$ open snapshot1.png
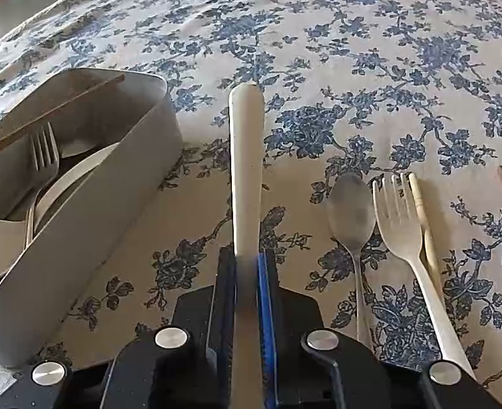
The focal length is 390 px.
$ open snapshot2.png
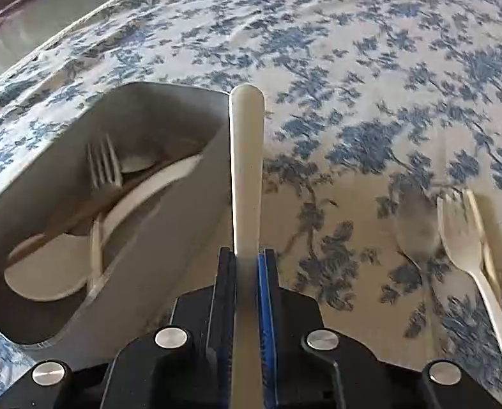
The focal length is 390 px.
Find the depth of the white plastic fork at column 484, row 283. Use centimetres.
about 19.4cm
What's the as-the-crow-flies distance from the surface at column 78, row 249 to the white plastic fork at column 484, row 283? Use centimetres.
about 24.8cm
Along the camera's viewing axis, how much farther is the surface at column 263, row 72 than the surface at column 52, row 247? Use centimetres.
about 15.8cm
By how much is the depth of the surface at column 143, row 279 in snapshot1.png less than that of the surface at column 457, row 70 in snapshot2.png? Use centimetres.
13.3cm
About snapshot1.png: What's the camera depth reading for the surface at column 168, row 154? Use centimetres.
about 26.1cm
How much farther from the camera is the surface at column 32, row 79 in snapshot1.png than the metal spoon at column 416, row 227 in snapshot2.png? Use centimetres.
17.1cm
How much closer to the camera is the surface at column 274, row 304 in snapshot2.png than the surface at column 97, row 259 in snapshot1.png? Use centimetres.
12.0cm
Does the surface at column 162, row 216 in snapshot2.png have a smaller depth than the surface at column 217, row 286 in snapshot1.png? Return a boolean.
false
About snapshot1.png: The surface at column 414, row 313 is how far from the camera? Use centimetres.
about 18.5cm
